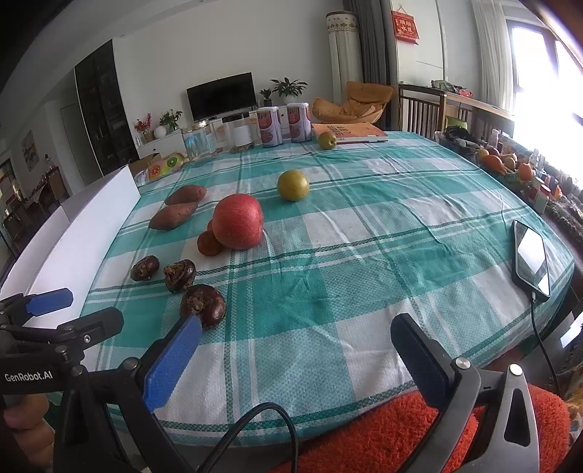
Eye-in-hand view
With the green fruit located at x=292, y=183 as reference, camera depth of the orange book: farther.
In image terms, the vertical direction the orange book must move to reach the dark purple fruit located at x=201, y=301 is down.
toward the red apple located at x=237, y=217, the camera-relative depth direction for the orange book: closer
from the camera's view, the orange book is, relative to the dark purple fruit located at x=201, y=301, on the right.
The side of the image the orange book must move toward to reach the red apple is the left.
compared to the green fruit located at x=292, y=183, the dark purple fruit located at x=201, y=301 is more to the left in this shot.
the orange book is the destination; in depth from the camera, the dark purple fruit located at x=201, y=301 goes farther
Vertical direction in the photo, the dark purple fruit located at x=201, y=301 to the green fruit located at x=292, y=183: up.
